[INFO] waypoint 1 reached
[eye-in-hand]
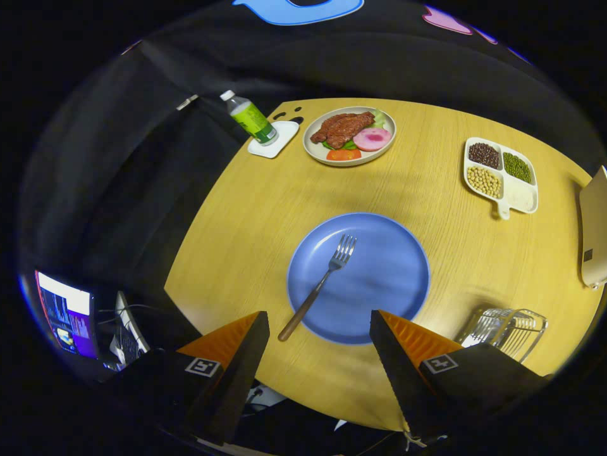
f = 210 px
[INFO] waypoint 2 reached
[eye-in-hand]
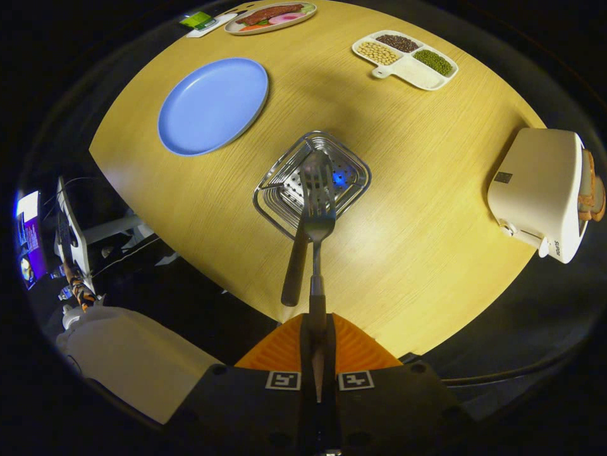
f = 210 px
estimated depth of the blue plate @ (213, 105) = 25 centimetres
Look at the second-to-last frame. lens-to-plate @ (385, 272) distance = 26 centimetres
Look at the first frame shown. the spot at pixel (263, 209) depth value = 41 centimetres
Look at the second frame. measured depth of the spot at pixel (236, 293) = 33 centimetres
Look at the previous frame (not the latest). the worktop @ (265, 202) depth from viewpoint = 42 centimetres
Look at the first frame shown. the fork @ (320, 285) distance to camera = 28 centimetres
